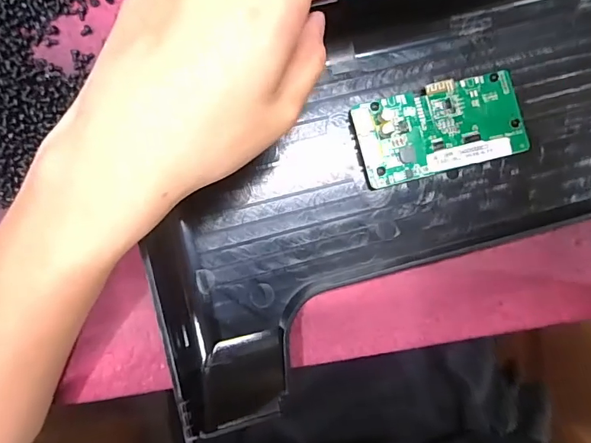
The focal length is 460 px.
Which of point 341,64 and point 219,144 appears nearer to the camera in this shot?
point 219,144

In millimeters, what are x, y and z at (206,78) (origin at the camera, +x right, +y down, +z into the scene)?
(-31, -49, 155)

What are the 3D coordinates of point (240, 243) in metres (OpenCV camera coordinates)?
(-0.030, 0.012, 0.247)

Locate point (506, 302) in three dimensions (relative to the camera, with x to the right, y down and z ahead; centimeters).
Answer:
(12.0, 4.6, 26.7)

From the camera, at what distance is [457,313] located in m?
0.263

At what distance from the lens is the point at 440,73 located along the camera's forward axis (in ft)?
0.864

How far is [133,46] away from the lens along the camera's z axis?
0.162 metres

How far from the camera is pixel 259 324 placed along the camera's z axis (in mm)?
249

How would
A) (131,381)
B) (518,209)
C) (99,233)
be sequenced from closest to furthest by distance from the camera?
(99,233)
(131,381)
(518,209)

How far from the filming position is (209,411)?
8.80 inches

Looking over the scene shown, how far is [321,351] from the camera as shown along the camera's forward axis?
25.4 centimetres

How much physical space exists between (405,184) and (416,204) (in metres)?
0.013

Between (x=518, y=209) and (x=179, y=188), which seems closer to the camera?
(x=179, y=188)

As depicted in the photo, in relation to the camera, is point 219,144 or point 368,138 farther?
point 368,138

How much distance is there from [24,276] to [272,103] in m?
0.112

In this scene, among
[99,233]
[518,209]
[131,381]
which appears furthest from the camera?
[518,209]

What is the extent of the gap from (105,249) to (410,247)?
0.535ft

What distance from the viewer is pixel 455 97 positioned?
258mm

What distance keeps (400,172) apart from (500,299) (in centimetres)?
9.4

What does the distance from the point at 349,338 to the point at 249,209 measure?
0.296ft

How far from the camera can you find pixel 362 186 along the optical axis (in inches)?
10.06

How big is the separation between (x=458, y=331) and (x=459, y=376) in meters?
0.173

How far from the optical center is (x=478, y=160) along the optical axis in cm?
25.9
